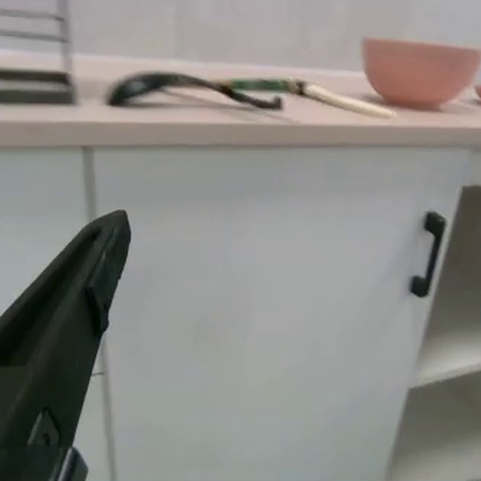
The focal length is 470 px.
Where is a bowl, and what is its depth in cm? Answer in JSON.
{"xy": [419, 73], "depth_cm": 53.2}
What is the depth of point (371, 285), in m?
0.527
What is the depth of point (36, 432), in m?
0.077
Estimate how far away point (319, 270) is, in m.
0.488
